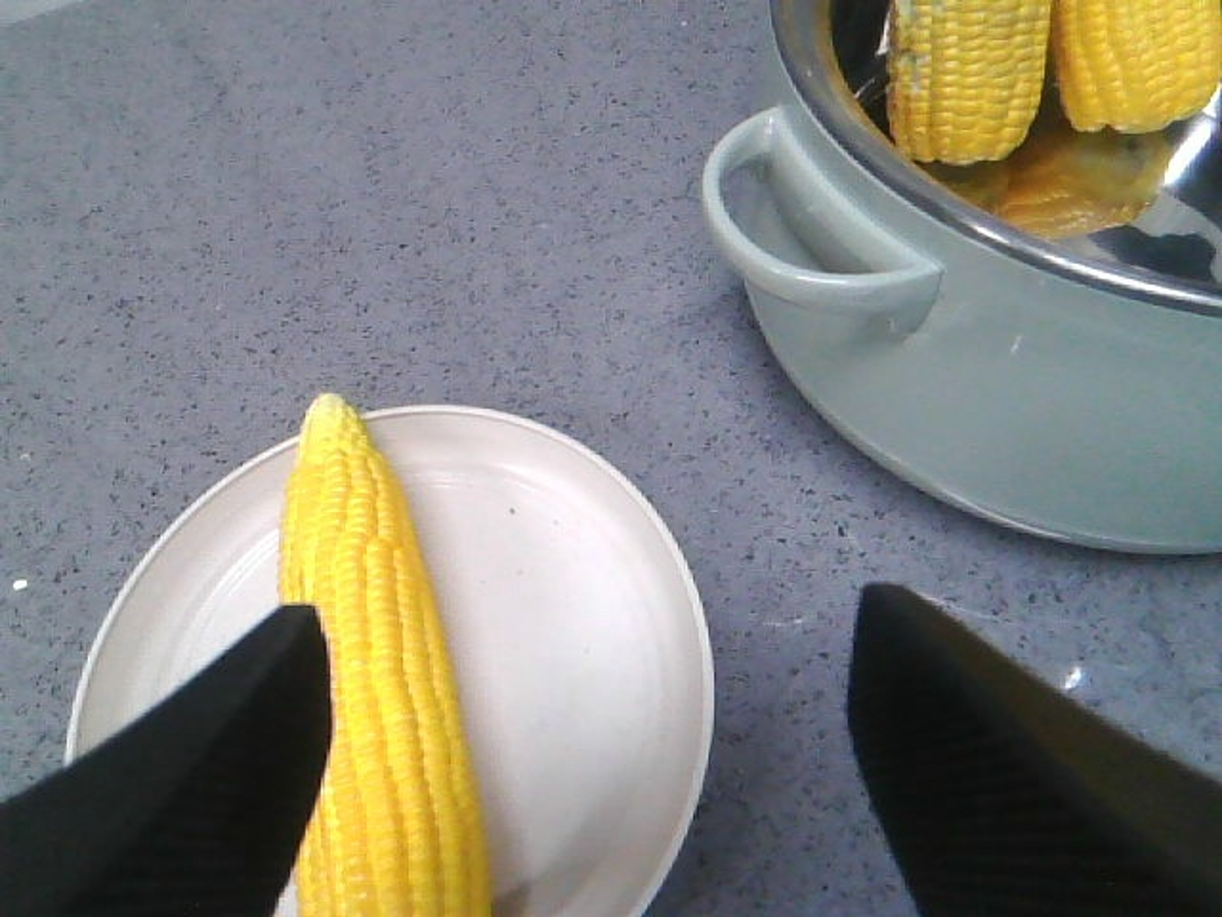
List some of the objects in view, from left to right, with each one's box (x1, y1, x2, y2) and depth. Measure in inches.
1. white plate: [67, 407, 712, 917], 12.3 in
2. yellow corn cob: [281, 394, 491, 917], 9.5 in
3. yellow corn cob: [888, 0, 1052, 164], 11.9 in
4. yellow corn cob: [1052, 0, 1222, 132], 12.0 in

